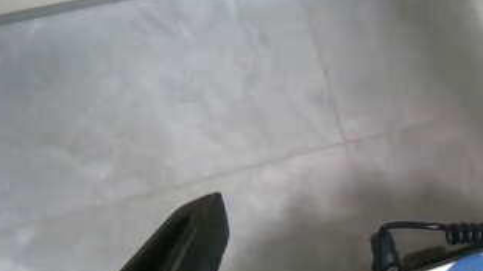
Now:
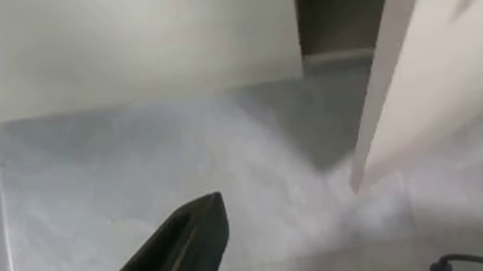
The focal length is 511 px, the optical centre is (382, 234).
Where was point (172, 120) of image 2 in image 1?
[74, 38]
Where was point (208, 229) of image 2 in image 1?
on the gripper
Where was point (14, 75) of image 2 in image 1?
out of view
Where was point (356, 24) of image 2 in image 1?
out of view
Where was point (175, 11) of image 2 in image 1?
out of view
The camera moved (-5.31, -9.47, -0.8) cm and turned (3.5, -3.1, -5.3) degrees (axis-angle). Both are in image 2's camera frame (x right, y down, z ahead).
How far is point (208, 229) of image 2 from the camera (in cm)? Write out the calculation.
In image 1: it moves with the camera, so can't triangulate
Depth ≈ 17.4 cm
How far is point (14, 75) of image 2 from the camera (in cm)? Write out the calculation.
In image 1: out of view, so can't triangulate
Depth ≈ 48.7 cm
